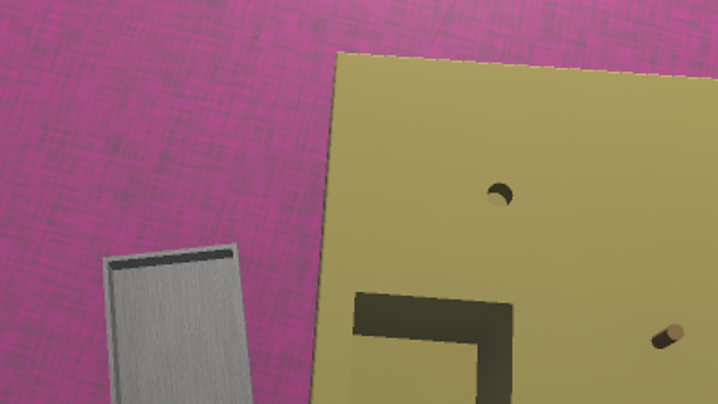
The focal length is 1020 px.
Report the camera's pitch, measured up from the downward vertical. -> Approximately 20 deg
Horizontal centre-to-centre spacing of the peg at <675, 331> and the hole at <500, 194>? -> Approximately 6 centimeters
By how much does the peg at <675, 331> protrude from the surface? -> Approximately 1 centimeter
